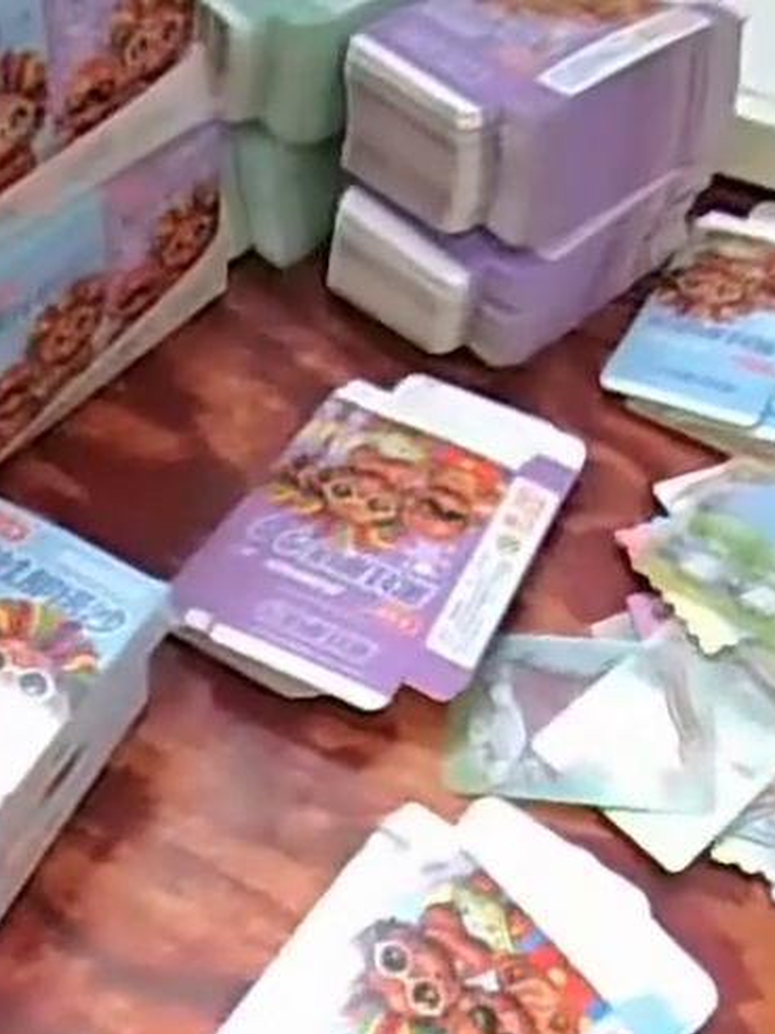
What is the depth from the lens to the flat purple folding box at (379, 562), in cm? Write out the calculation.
Opposite edges: (447, 382), (283, 695)
True span across the line of sight ~ 12.5 cm
Span in pixels = sqrt((447 - 283)**2 + (695 - 382)**2) = 353 px
Focal length ~ 1390 px
Depth = focal length * true span / span in pixels = 1390 * 12.5 / 353 = 49.2 cm
